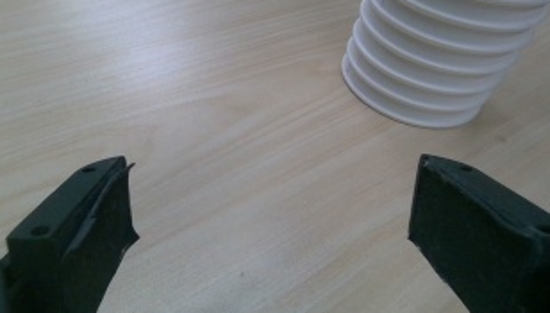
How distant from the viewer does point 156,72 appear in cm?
23.0

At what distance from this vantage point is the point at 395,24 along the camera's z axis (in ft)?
0.658

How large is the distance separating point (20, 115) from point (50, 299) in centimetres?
16.8

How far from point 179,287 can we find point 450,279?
0.325 ft

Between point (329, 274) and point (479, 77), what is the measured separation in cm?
13.1

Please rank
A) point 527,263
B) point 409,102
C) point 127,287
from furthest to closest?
1. point 409,102
2. point 127,287
3. point 527,263

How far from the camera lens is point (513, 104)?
0.262m

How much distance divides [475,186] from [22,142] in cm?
19.2

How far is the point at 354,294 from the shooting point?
0.160 m

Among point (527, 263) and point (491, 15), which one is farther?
point (491, 15)

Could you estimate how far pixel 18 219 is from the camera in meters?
0.154

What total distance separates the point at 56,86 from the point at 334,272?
179 mm

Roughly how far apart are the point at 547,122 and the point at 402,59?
11.3 centimetres

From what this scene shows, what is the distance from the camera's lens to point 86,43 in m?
0.238

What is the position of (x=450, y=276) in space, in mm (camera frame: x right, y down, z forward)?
(38, 26, 89)

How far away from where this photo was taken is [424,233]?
99 millimetres

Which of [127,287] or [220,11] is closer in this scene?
[127,287]

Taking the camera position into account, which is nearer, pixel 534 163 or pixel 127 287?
pixel 127 287

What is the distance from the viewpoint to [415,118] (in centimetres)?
22.8

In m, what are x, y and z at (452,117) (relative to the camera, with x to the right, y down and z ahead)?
(0.099, -0.022, 0.229)

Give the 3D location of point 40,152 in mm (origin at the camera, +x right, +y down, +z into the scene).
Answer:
(-115, -2, 178)

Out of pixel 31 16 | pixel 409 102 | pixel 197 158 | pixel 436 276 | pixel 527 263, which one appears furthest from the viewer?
pixel 31 16

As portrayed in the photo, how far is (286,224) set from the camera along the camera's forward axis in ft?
0.576
